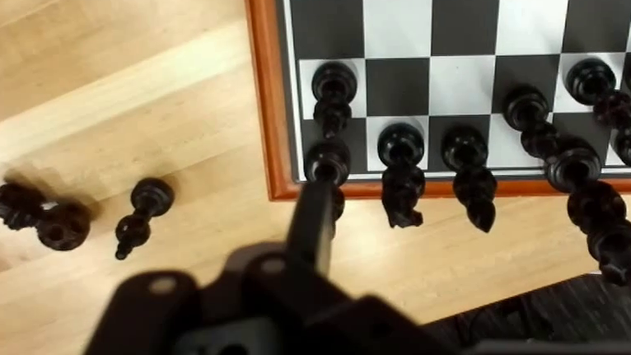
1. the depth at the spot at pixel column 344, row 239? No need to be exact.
The depth is 0.45 m.
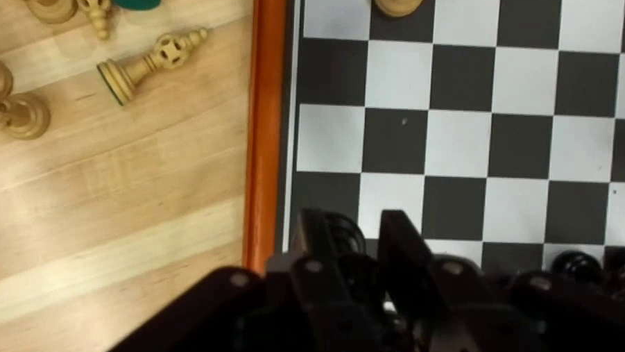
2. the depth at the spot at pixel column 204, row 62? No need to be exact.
The depth is 0.31 m.
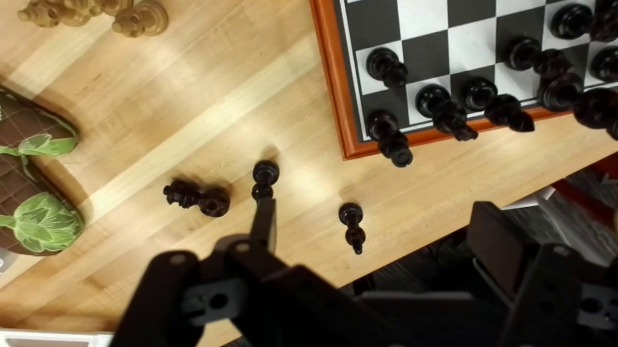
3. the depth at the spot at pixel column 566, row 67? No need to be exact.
The depth is 0.26 m.
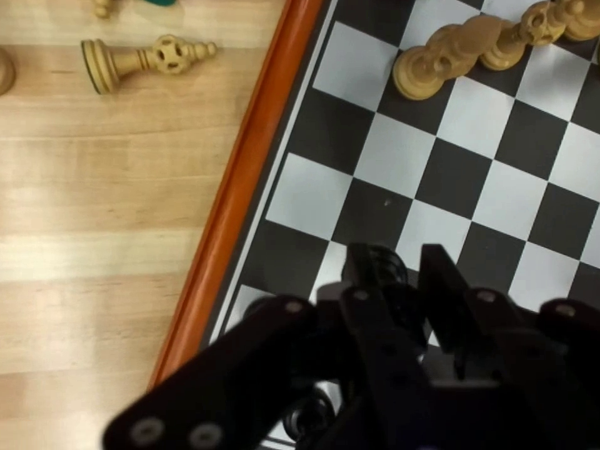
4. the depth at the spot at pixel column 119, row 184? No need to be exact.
The depth is 0.27 m.
